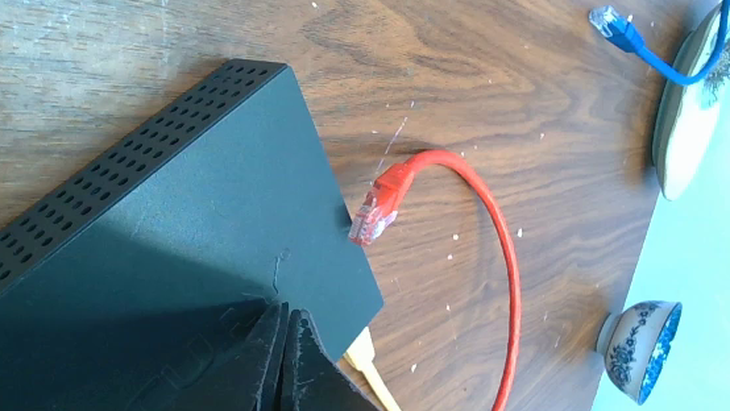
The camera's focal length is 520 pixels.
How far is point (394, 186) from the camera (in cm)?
17.1
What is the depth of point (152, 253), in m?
0.116
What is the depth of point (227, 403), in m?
0.080
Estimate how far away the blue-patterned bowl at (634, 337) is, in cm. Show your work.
Physical size: about 9.5 cm
Edge pixels: (618, 386), (648, 302)
Size in the image = sqrt((648 - 618)^2 + (386 - 302)^2) = 89 px
Distance = focal length * physical size / size in the image = 520 * 9.5 / 89 = 55.5 cm
